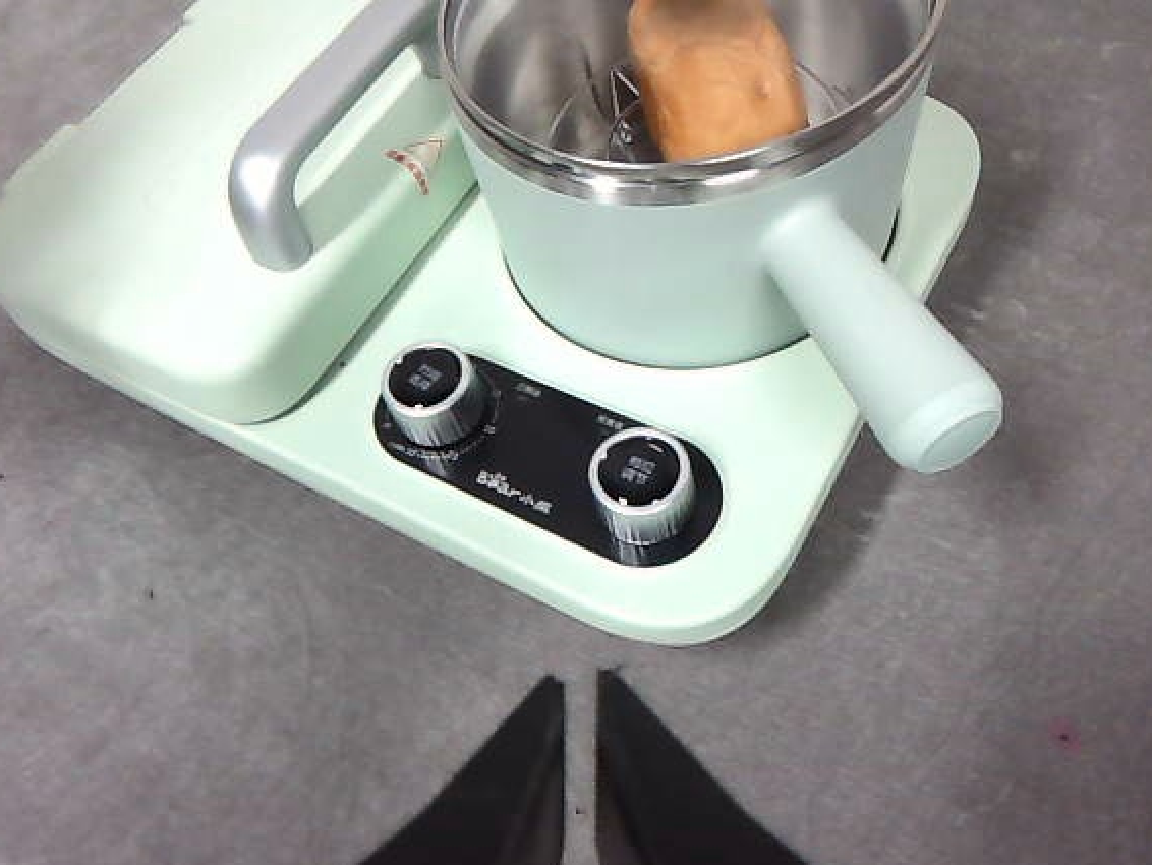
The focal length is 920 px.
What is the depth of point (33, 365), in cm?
45.2
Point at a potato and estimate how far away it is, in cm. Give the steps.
Location: (713, 72)
Edge pixels: (640, 86), (791, 52)
Apparent size = sqrt((791 - 640)^2 + (86 - 52)^2) = 155 px
Real size: about 4.8 cm
Distance from the camera = focal length * real size / apparent size = 920 * 4.8 / 155 = 28.5 cm
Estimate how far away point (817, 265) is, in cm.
26.2
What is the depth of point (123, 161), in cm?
37.7
